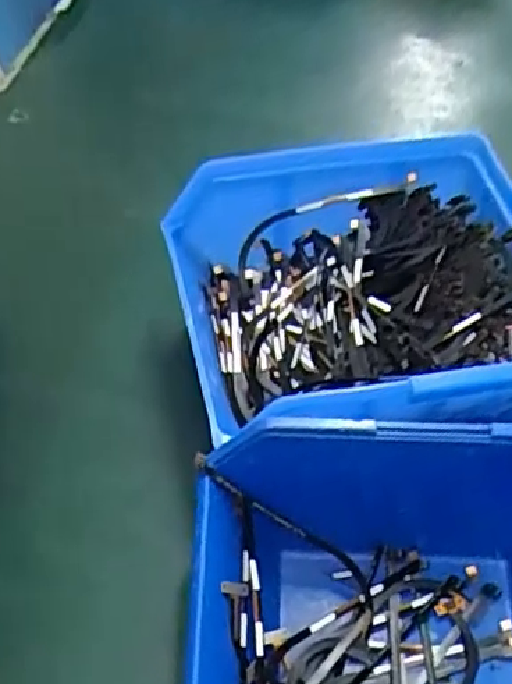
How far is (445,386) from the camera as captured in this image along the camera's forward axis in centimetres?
26.9

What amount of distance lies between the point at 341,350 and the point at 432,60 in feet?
1.135

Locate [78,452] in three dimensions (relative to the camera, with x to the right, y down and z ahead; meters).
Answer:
(-0.070, 0.044, 0.320)

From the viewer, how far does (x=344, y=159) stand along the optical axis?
14.16 inches

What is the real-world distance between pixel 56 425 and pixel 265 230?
0.124 meters

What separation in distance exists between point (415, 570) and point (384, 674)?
0.042 meters

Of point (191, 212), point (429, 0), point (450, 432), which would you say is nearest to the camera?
point (450, 432)

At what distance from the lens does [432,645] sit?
269 mm

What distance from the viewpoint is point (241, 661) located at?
24.0 centimetres

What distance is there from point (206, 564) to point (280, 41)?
444 millimetres

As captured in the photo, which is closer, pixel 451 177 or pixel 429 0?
pixel 451 177

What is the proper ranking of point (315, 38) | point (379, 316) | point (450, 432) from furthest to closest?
1. point (315, 38)
2. point (379, 316)
3. point (450, 432)

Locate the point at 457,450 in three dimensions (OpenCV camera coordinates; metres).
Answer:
(0.064, 0.035, 0.262)

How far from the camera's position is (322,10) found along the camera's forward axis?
62.7cm

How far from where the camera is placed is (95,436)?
32.3 centimetres

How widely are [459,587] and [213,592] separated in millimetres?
96

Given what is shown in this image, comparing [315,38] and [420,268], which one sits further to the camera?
[315,38]

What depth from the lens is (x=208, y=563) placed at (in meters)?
0.245

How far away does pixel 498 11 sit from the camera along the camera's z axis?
27.29 inches

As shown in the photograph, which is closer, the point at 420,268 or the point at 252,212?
the point at 420,268

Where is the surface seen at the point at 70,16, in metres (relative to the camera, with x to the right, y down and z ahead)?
(-0.151, -0.259, 0.708)

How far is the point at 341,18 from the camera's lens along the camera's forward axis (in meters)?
0.626

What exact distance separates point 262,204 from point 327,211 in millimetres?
29
